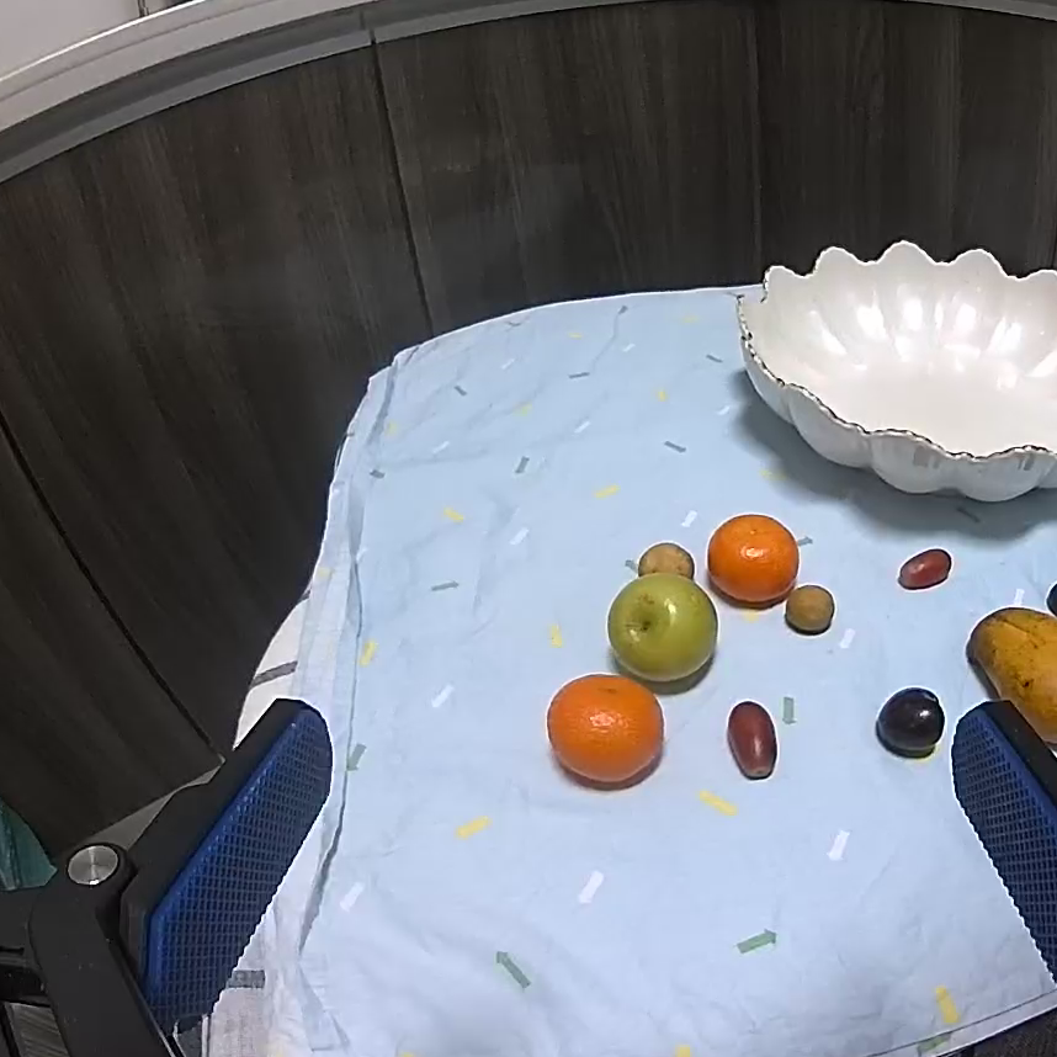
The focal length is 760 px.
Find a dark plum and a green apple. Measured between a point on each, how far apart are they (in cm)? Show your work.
Dark plum: pixel (911, 721), depth: about 28.6 cm
Green apple: pixel (660, 625), depth: about 31.6 cm
Gap across the image: about 10.9 cm
Depth gap = 31.6 - 28.6 = 3.0 cm
Straight-line distance = sqrt(gap across the image^2 + depth gap^2) = sqrt(10.9^2 + 3.0^2) = 11.3 cm
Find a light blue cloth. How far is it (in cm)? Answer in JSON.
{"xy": [603, 934], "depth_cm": 24.1}
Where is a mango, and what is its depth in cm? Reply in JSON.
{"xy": [1040, 675], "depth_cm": 27.9}
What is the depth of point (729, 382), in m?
0.541
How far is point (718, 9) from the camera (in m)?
0.708
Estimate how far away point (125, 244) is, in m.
0.464
